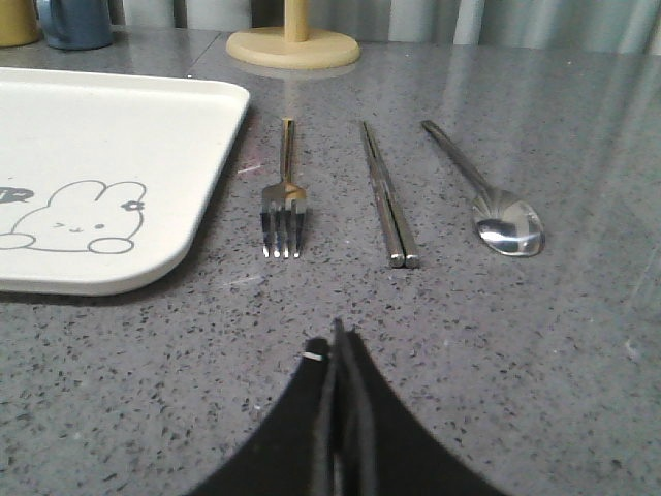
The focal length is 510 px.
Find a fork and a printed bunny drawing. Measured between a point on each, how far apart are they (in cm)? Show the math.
Fork: at (283, 198), depth ≈ 26.8 cm
Printed bunny drawing: at (88, 216), depth ≈ 26.2 cm
Gap in the image plane ≈ 10.0 cm
Depth gap = 26.8 - 26.2 = 0.6 cm
Straight-line distance = √(gap in the image plane² + depth gap²) = √(10.0² + 0.6²) = 10.0 cm
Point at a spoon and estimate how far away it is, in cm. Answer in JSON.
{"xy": [508, 224], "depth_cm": 27.3}
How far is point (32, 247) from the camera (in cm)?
23.8
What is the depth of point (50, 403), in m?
0.170
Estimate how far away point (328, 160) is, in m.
0.339
